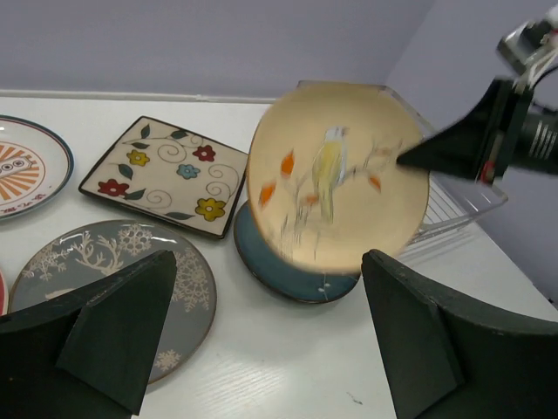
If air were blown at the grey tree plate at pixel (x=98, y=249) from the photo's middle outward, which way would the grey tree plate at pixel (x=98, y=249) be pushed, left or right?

left

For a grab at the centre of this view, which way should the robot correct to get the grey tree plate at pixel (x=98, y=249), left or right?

left

